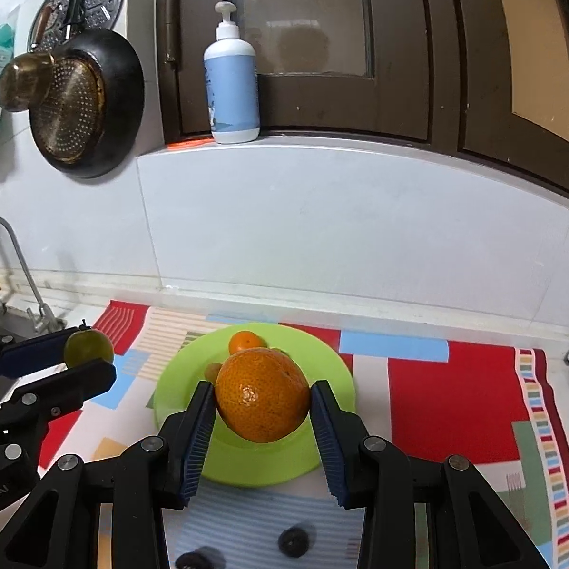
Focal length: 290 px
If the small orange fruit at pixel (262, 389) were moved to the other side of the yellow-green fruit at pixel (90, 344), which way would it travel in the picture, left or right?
Left
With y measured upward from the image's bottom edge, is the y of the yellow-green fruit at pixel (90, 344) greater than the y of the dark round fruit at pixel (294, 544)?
Yes
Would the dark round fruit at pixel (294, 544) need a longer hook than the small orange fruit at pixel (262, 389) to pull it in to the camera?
Yes
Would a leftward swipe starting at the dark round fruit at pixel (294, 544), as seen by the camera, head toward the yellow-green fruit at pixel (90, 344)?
Yes
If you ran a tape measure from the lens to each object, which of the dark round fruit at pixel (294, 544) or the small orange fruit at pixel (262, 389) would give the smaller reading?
The small orange fruit
